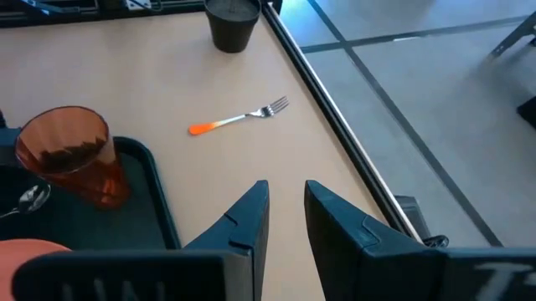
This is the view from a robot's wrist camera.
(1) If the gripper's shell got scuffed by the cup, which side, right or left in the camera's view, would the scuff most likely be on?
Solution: left
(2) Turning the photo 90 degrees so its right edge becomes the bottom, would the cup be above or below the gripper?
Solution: above
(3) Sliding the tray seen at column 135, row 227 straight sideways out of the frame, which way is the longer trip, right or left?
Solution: right
